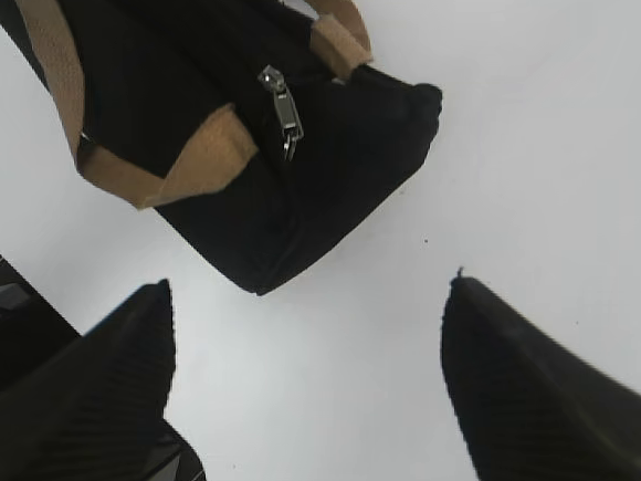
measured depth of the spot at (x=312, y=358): 40.1 centimetres
